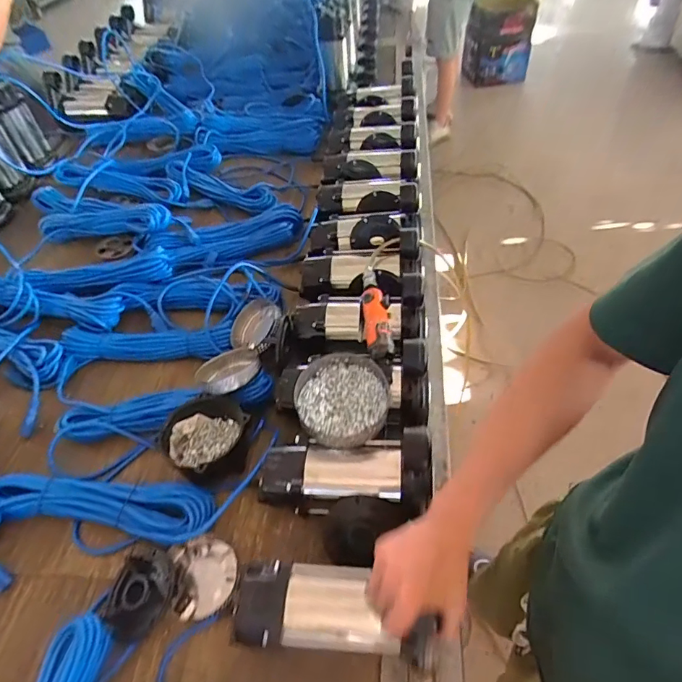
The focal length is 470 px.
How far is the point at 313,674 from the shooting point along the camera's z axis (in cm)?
56.0

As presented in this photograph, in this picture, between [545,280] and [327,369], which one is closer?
[327,369]

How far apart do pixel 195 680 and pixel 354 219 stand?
83.1 centimetres

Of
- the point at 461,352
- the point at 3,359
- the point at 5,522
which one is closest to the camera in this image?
the point at 5,522

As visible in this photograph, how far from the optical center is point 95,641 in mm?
557

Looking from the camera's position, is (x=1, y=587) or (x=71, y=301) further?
(x=71, y=301)

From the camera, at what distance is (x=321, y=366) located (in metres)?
0.731

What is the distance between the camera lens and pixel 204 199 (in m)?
1.276

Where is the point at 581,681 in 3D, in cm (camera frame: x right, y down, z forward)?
(20.3, 28.9, 38.1)

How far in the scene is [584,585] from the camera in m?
0.387

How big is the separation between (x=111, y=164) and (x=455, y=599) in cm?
132.9

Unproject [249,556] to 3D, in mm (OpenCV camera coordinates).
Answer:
(-128, 304, 655)

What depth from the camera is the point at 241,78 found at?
1.827 meters

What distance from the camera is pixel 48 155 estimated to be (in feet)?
4.807

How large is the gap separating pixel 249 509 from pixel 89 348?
468mm

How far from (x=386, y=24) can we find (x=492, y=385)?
1706 mm

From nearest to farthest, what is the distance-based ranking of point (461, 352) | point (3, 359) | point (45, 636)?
point (45, 636), point (3, 359), point (461, 352)

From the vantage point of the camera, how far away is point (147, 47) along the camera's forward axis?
1.920 m

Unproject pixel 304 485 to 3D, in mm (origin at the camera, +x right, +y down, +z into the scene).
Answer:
(-50, 197, 635)

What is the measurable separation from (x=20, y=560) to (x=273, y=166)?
113.9 cm

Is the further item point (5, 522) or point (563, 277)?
point (563, 277)

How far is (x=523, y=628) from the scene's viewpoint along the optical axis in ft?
1.730

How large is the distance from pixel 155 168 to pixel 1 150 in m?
0.392
